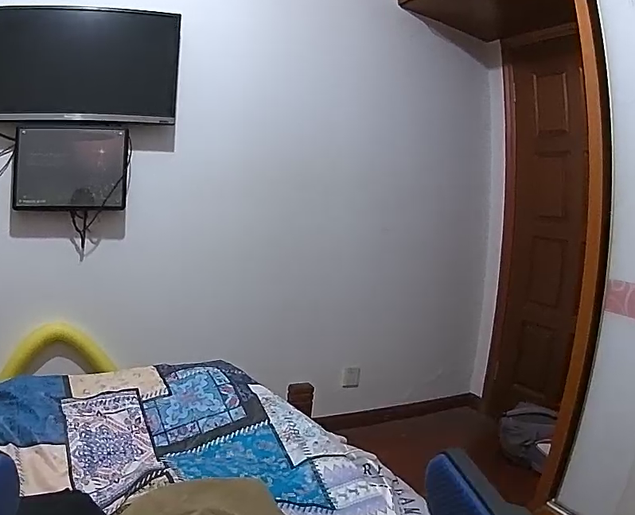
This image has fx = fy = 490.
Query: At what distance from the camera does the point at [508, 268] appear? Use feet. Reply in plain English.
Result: The point at [508, 268] sits 8.0 feet from the camera.
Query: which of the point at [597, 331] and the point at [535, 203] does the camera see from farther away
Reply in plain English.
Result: Of the pair the point at [597, 331] and the point at [535, 203], the one farther out is the point at [535, 203].
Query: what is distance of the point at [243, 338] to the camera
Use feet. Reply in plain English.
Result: The camera is separated from the point at [243, 338] by 6.3 feet.
